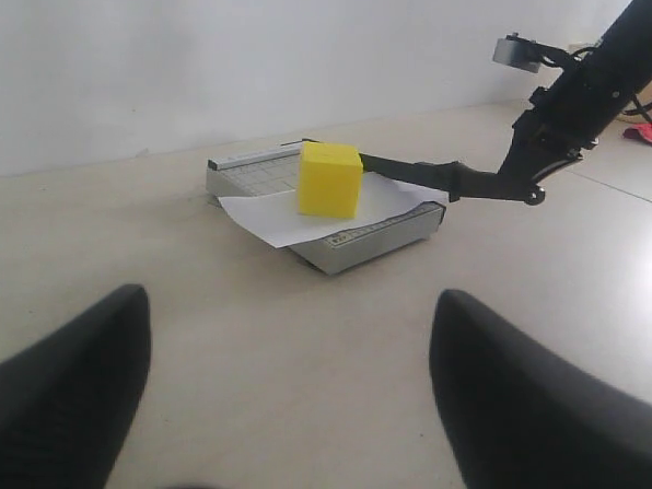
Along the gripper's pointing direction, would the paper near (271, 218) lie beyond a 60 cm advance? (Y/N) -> N
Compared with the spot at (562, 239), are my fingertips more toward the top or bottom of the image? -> bottom
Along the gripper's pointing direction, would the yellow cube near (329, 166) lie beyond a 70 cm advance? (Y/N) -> N
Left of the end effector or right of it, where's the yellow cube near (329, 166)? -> right
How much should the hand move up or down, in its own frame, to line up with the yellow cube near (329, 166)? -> down: 8.1 cm
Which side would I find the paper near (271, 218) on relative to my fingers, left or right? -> left
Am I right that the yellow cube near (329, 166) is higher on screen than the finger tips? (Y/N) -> Y
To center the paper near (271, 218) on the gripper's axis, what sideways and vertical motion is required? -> left: 1.7 cm / down: 13.2 cm
